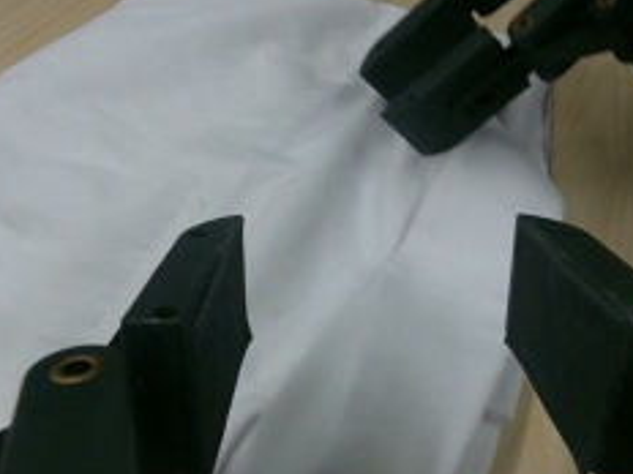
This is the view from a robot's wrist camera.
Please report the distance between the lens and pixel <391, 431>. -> 13cm
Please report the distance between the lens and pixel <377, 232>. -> 19cm
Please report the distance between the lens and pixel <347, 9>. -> 28cm
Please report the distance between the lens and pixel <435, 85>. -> 17cm
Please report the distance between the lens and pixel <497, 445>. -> 16cm
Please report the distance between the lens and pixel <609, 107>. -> 25cm
